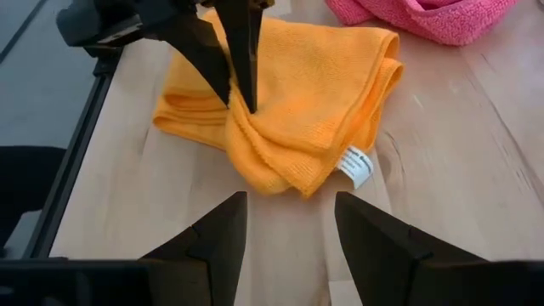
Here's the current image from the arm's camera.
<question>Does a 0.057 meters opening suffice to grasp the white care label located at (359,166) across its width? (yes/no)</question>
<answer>Yes.</answer>
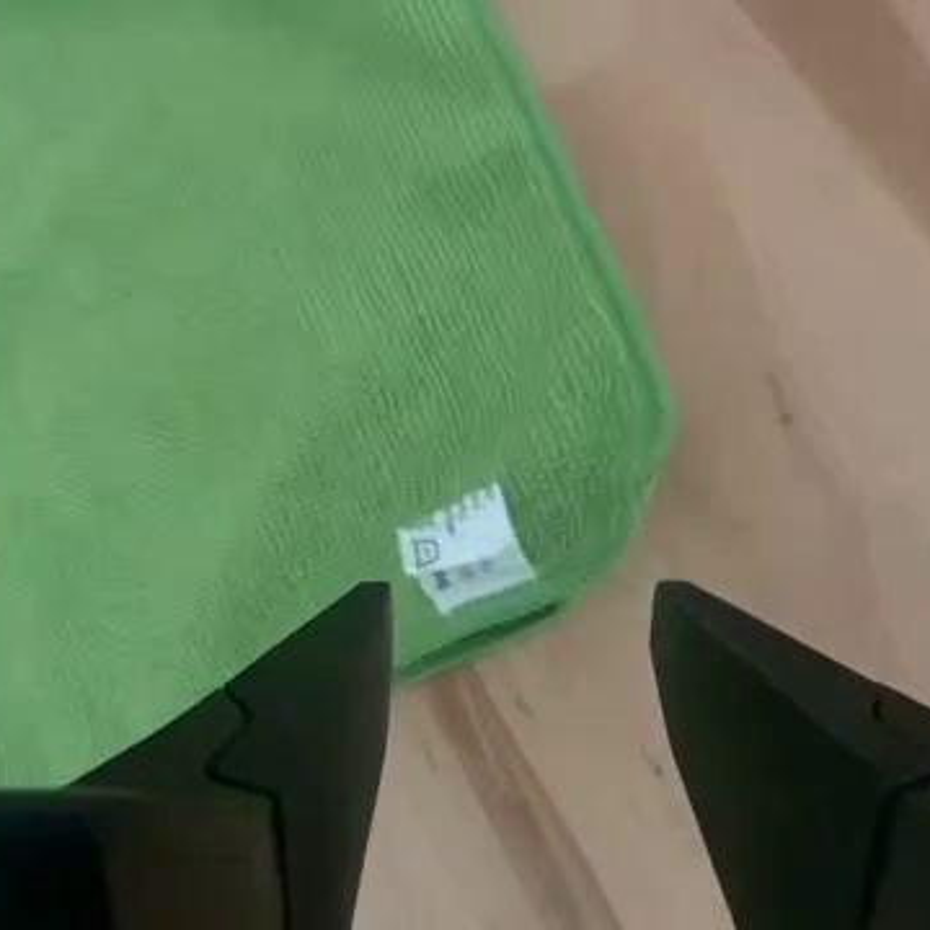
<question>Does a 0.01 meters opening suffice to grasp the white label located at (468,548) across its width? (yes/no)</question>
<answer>No.</answer>
